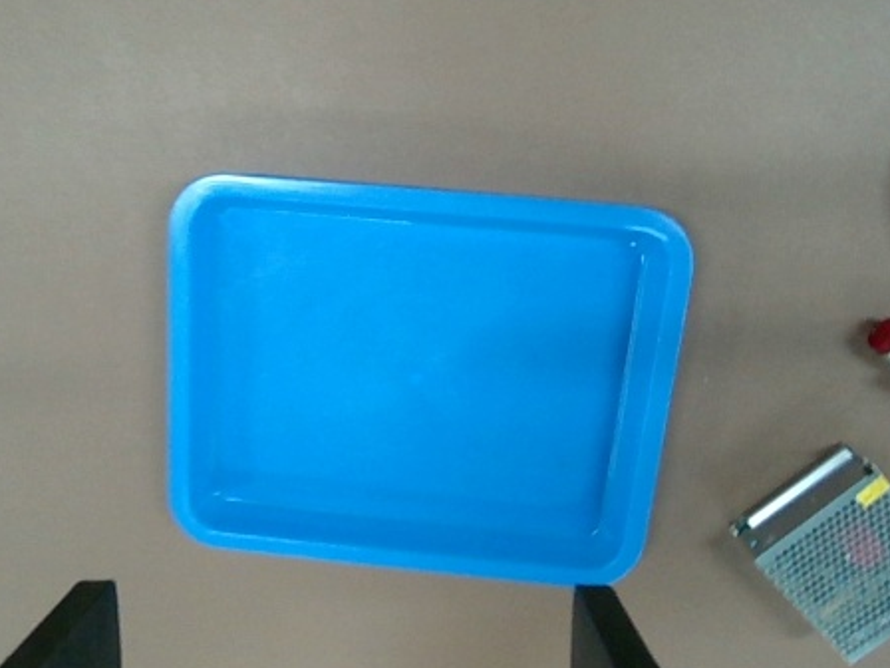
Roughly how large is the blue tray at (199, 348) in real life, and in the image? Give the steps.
Real span ≈ 33.8 cm
Edges: (167, 359), (670, 402)
Span in pixels = √((670 - 167)² + (402 - 359)²) = 505 px
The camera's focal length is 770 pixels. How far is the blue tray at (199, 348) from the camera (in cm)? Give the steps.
Depth = focal length · real span / span in pixels = 770 · 33.8 / 505 = 51.5 cm
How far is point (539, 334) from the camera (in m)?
0.529
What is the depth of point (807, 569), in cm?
51.6
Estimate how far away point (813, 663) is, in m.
0.578
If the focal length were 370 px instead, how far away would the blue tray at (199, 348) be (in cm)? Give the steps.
Depth = focal length · real span / span in pixels = 370 · 33.8 / 505 = 24.8 cm
